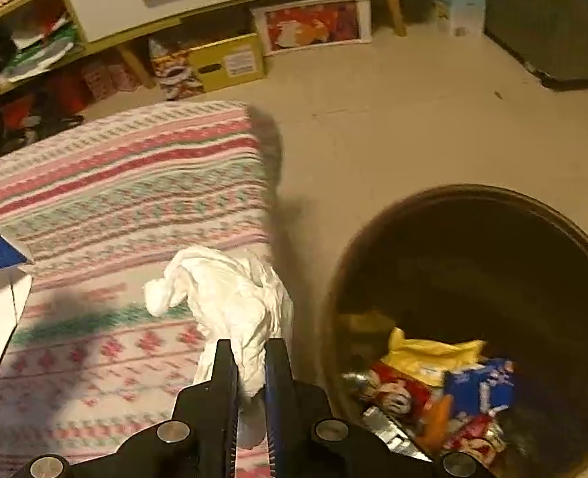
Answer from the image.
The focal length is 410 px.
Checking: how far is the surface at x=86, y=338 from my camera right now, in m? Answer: 0.258 m
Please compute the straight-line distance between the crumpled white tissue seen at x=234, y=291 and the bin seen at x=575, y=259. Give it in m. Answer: 0.312 m
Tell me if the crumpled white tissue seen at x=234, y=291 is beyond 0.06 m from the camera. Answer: yes
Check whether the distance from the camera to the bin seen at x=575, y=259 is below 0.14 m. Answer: no
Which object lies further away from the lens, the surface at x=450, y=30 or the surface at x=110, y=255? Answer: the surface at x=450, y=30
